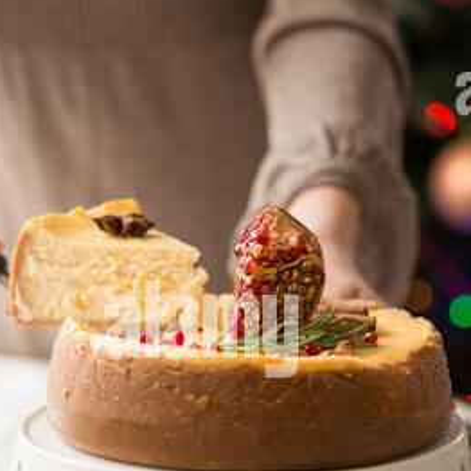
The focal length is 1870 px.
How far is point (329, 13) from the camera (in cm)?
148.0
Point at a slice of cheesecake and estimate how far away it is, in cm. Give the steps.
Location: (101, 270)
Edge pixels: (11, 266), (205, 274)
Apparent size = sqrt((205 - 11)^2 + (274 - 266)^2) = 194 px
True size: about 11.5 cm
Depth = focal length * true size / apparent size = 1870 * 11.5 / 194 = 110.9 cm
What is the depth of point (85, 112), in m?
1.606
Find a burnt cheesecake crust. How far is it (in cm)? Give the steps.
Location: (250, 401)
Edge pixels: (49, 405), (448, 401)
Apparent size = sqrt((448 - 49)^2 + (405 - 401)^2) = 399 px
True size: about 20.3 cm
Depth = focal length * true size / apparent size = 1870 * 20.3 / 399 = 95.1 cm
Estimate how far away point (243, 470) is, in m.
0.943
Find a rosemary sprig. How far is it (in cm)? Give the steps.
Location: (308, 335)
Edge pixels: (222, 346), (374, 324)
Apparent size = sqrt((374 - 222)^2 + (346 - 324)^2) = 154 px
True size: about 8.3 cm
Depth = focal length * true size / apparent size = 1870 * 8.3 / 154 = 100.8 cm
